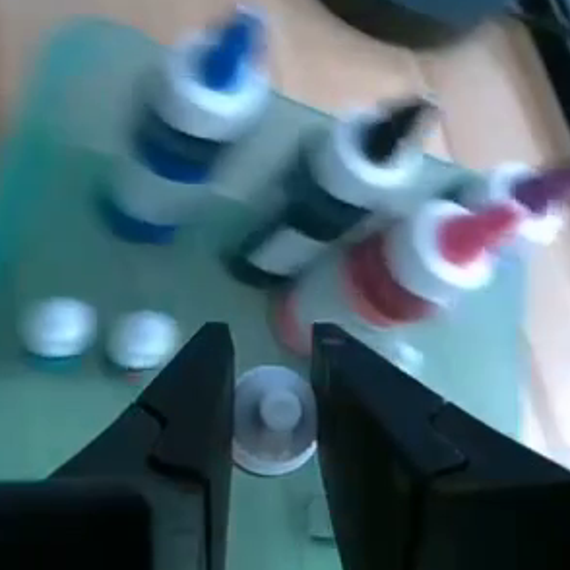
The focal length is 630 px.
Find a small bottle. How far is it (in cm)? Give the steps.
Location: (212, 86)
Edge pixels: (146, 104), (231, 146)
Size in the image = sqrt((231 - 146)**2 + (146 - 104)**2) = 95 px
Physical size ~ 2.9 cm
Depth = focal length * physical size / size in the image = 630 * 2.9 / 95 = 19.2 cm
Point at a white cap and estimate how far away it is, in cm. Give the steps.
Location: (61, 322)
Edge pixels: (59, 297), (59, 357)
Size in the image = 357 - 297 = 60 px
Physical size ~ 2.1 cm
Depth = focal length * physical size / size in the image = 630 * 2.1 / 60 = 22.1 cm
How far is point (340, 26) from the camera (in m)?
0.341
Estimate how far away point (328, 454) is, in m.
0.089
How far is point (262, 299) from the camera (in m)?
0.270
